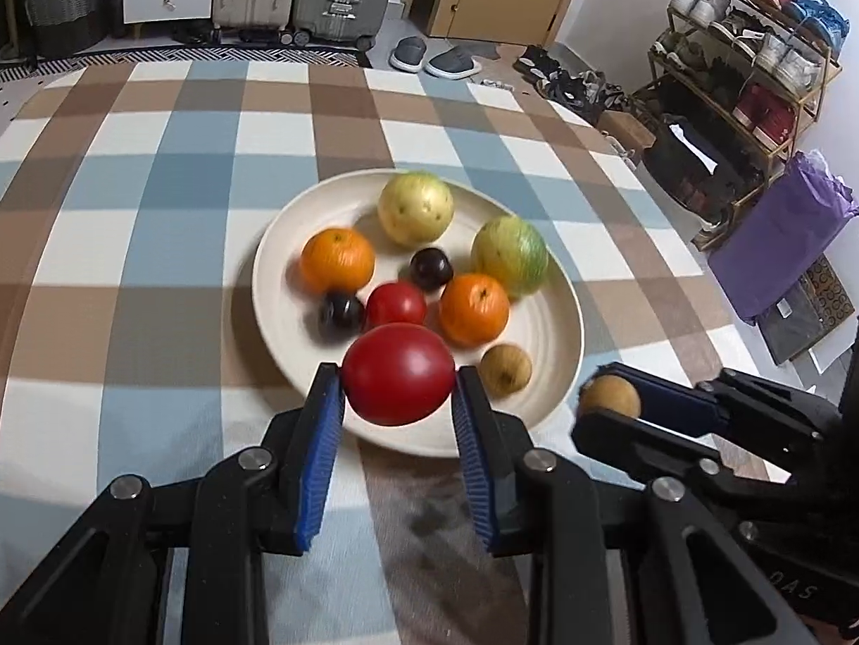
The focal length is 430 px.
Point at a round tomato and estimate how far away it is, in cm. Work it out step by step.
Pixel: (398, 382)
Opposite edges: (342, 381), (455, 367)
Size in pixels = √((455 - 342)² + (381 - 367)²) = 114 px
True size ≈ 3.2 cm
Distance = focal length · true size / size in pixels = 430 · 3.2 / 114 = 12.1 cm
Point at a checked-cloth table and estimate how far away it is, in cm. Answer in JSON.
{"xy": [127, 244], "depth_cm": 23.9}
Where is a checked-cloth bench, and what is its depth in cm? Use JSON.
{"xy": [79, 273], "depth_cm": 21.5}
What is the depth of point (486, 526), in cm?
7.2
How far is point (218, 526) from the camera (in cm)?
6.2
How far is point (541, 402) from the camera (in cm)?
22.3
